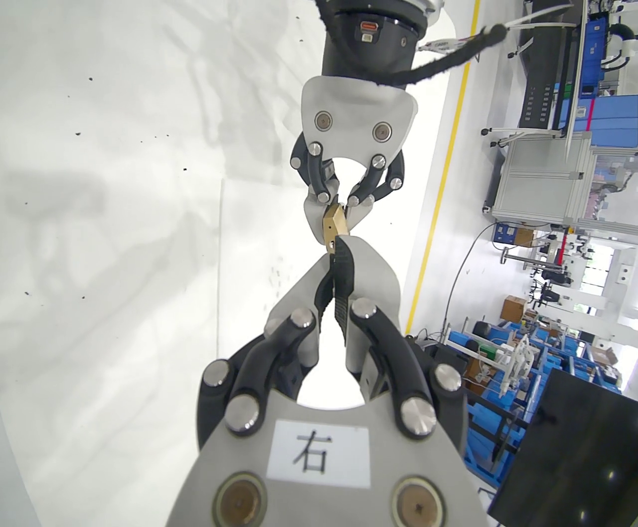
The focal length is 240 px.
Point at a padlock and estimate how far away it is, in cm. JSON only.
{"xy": [334, 223], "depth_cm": 17.4}
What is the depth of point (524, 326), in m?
5.36
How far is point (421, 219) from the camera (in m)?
2.04
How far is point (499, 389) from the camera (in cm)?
254.9
